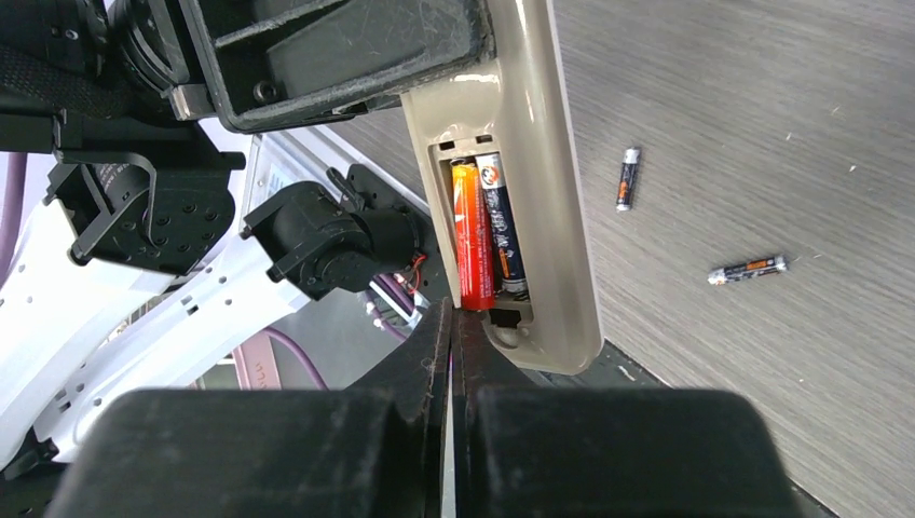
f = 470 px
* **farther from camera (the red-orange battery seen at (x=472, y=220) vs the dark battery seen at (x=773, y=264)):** dark battery
